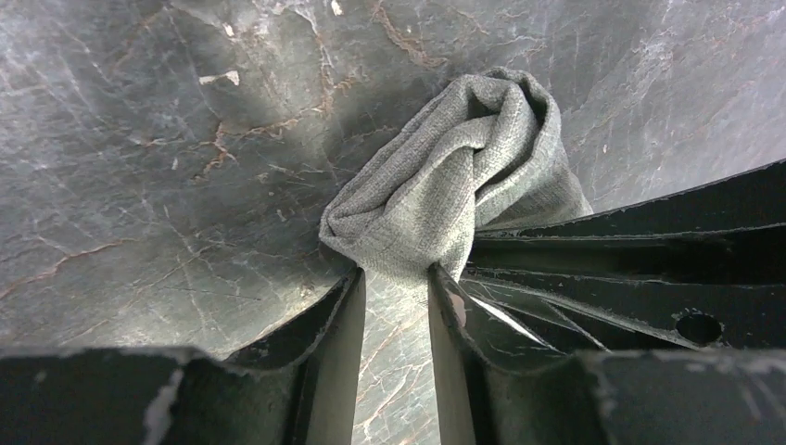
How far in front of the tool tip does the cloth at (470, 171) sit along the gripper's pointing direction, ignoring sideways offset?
8 mm
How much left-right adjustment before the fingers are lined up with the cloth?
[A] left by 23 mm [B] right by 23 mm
B
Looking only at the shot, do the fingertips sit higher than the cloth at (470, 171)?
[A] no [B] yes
A
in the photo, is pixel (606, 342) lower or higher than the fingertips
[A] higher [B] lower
B
